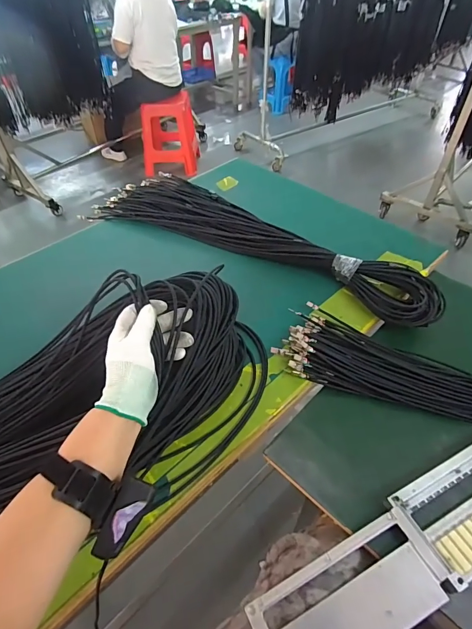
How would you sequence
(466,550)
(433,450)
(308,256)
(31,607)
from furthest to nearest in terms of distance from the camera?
(308,256) > (433,450) > (466,550) > (31,607)

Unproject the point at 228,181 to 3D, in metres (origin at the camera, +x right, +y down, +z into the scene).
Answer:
(-0.019, -0.331, 0.928)

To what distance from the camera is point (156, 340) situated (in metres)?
0.44

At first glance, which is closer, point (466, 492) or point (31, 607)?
point (31, 607)

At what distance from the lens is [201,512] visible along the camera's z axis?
1055 mm

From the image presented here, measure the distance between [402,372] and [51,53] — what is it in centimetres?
245.0

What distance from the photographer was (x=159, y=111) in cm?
245.9

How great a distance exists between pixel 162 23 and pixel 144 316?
2.43 meters

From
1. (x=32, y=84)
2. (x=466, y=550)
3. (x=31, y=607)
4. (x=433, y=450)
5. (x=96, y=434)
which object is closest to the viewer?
(x=31, y=607)

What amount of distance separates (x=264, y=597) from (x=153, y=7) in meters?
2.71

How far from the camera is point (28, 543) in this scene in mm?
291

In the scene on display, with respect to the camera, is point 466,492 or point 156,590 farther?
point 156,590

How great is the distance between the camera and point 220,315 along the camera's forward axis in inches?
18.99

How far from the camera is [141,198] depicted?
867mm

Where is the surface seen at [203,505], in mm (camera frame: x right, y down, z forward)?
(-95, 553, 1062)

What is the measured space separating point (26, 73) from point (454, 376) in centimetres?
248.6

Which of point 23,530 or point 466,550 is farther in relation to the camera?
point 466,550

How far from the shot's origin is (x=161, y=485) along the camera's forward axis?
1.445 feet

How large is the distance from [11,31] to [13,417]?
2.27 metres

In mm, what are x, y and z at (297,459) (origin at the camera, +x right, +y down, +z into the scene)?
(80, 188, 481)

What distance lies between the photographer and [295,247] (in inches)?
27.93

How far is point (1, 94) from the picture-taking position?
1.96m

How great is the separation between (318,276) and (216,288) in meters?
0.26
